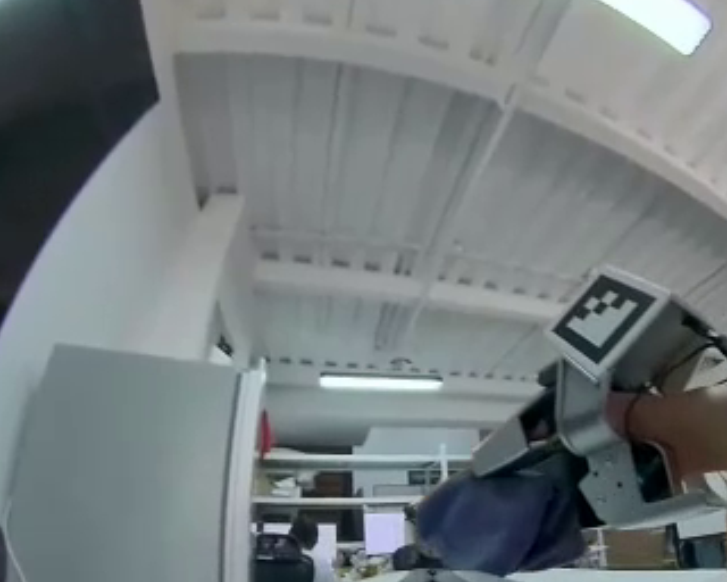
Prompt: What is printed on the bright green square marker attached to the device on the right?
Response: The marker isn't bright green; it is black and white, with a blocky pattern.

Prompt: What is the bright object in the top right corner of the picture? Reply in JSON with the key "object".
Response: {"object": "ceiling light"}

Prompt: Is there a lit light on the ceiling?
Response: Yes, there is.

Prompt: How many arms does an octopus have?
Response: An octopus has eight arms.

Prompt: Estimate the extra distance from the camera to point (291, 326) compared with the cloth at (489, 524). Tell me briefly.
Response: 306 cm farther.

Prompt: Looking at this photo, is point (444, 355) farther from the camera than point (323, 435)?
Response: No.

Prompt: Could you tell me how far apart the cloth at (489, 524) and point (462, 85) really are? Answer in a sentence.
Response: That's roughly 166 cm.

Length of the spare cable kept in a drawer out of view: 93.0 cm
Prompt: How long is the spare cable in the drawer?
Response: The spare cable is 93.0 cm long.

